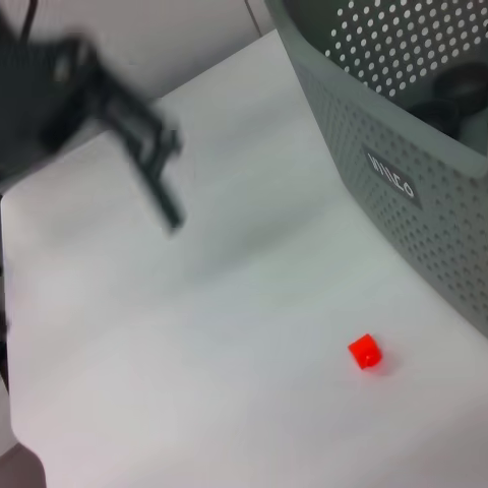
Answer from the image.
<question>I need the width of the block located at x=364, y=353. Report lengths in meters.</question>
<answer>0.016</answer>
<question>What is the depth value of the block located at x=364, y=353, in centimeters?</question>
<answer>36.5</answer>
